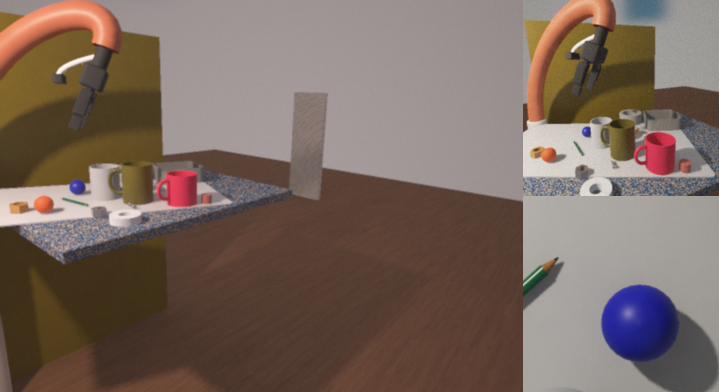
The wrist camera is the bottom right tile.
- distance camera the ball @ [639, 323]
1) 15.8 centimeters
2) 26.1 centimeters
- 2) 26.1 centimeters
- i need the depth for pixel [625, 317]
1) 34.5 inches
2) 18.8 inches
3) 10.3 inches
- 3) 10.3 inches
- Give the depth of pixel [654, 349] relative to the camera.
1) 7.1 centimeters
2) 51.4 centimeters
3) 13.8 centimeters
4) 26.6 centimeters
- 4) 26.6 centimeters
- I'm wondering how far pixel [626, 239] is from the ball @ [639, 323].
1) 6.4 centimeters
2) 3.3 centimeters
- 1) 6.4 centimeters
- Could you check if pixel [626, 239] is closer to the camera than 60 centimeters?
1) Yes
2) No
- 1) Yes
